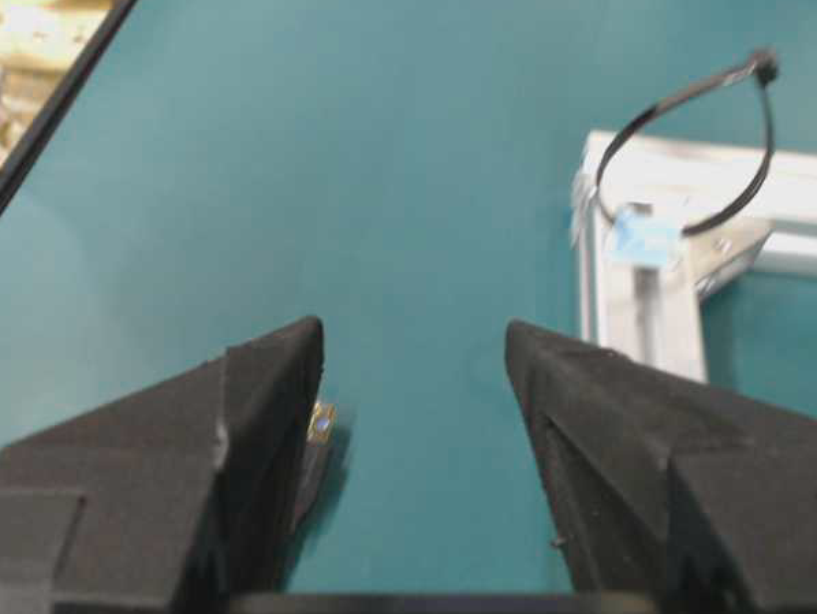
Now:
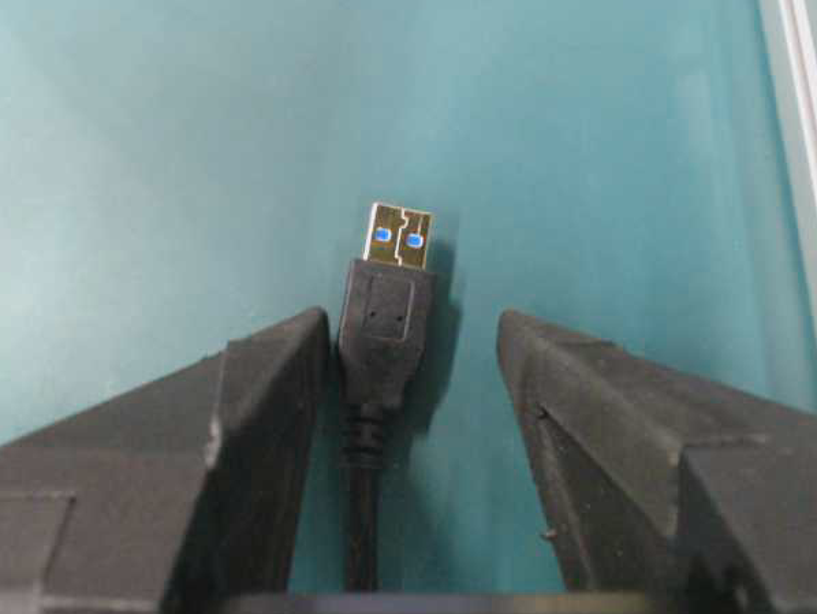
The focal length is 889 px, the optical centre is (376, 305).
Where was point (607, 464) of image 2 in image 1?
on the gripper
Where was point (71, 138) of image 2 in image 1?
[83, 394]
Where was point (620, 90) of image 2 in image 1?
[429, 404]
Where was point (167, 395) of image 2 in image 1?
on the gripper
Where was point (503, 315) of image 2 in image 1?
moved
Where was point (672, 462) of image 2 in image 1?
on the gripper
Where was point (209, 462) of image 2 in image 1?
on the gripper
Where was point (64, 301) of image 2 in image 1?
hidden
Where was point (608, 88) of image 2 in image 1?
[422, 402]
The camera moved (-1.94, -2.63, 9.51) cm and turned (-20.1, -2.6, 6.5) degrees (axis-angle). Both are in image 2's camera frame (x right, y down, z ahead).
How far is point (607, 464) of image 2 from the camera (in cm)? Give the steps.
In image 1: it moves with the camera, so can't triangulate
Estimated depth: about 10.4 cm
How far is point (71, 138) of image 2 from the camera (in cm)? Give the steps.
In image 1: (83, 394)
Lens distortion: small
Without the rotation = (83, 394) rotated by (20.1, 2.6, -6.5) degrees = (116, 110)
Disparity in x = 116 - 71 = 45 px
Pixels from centre = 116 - 376 = -260 px
Depth = (focal length * move right - pixels from centre * move ahead) / disparity = (889 * (-1.94) - (-260) * 9.51) / 45 = (-1724.66 - (-2472.6)) / 45 = 747.94 / 45 = 16.6 cm
